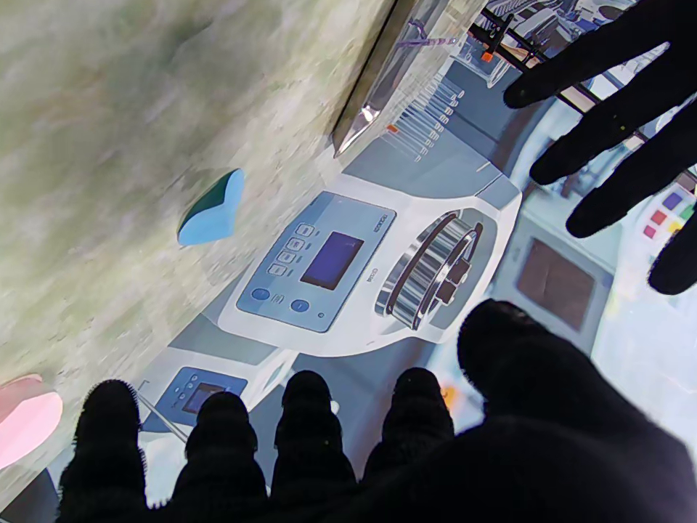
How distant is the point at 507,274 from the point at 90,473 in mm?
889

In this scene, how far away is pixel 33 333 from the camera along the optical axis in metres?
0.196

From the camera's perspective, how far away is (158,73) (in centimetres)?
14.6

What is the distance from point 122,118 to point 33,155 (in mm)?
37

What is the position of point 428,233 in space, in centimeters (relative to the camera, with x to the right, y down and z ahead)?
(16.3, -5.9, 86.1)

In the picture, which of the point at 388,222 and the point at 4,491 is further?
the point at 388,222

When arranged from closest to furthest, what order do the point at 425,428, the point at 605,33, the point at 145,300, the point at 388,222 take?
the point at 425,428
the point at 605,33
the point at 145,300
the point at 388,222

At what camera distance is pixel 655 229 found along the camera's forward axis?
1.138 metres

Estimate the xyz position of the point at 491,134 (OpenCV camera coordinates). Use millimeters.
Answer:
(375, -337, 1107)

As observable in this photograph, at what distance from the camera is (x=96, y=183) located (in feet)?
0.517

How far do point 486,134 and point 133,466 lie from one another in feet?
3.816

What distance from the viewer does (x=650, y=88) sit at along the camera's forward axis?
8.12 inches

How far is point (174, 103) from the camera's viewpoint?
168 mm

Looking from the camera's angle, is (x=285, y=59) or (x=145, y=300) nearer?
(x=285, y=59)

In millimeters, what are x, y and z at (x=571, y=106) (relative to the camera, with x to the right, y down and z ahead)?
(583, -412, 1126)

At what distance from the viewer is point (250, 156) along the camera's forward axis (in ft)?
0.978

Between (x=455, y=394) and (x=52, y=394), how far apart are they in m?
0.616

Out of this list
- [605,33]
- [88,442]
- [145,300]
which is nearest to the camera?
[88,442]

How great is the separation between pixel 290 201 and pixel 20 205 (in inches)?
16.89

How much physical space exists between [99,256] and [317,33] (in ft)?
0.617

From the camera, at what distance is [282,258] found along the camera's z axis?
720mm

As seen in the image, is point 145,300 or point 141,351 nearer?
point 145,300

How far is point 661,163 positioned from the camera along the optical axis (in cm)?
20.4
